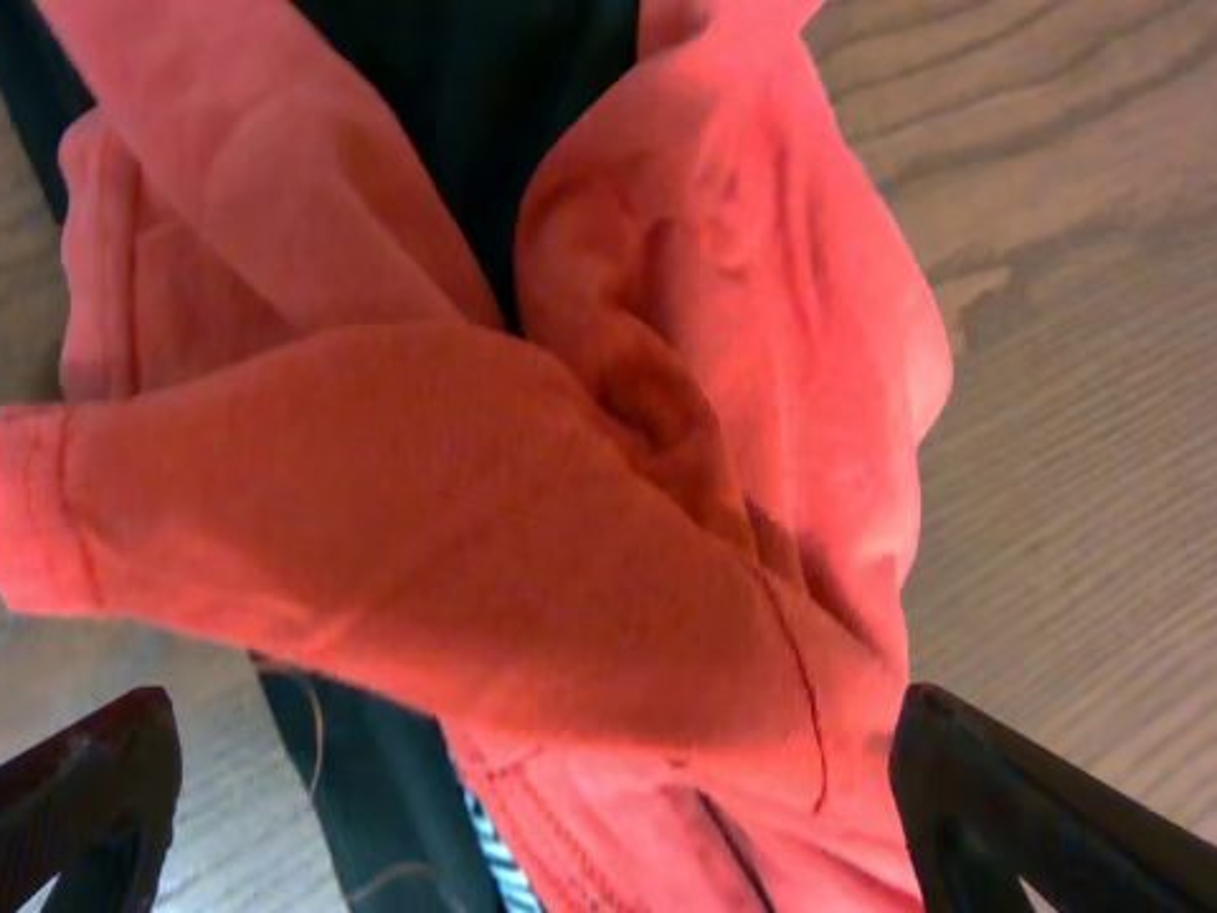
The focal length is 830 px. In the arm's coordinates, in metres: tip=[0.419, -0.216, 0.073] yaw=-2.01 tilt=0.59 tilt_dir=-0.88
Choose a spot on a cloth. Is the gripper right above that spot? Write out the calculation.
Cloth: at (564, 531)
Going straight down, the gripper lands at: (478, 707)
Error right in the image ≈ 0.011 m
Error up in the image ≈ 0.026 m
Image right, in the arm's axes = (cos(yaw), sin(yaw)) = (cos(-2.01), sin(-2.01)) = (-0.425, -0.905)
Image up, in the arm's axes = (-sin(yaw), cos(yaw)) = (0.905, -0.425)
Move = error right × image right + error up × image up = 0.011 × (-0.425, -0.905) + 0.026 × (0.905, -0.425) = (0.019, -0.021) m
Target = tip + move = (0.419, -0.216) + (0.019, -0.021) = (0.438, -0.237) m
Length of the move = √(0.019² + (-0.021)²) = 0.028 m
Lined up (within 0.02 m)? 0.028 ≥ 0.02, so no
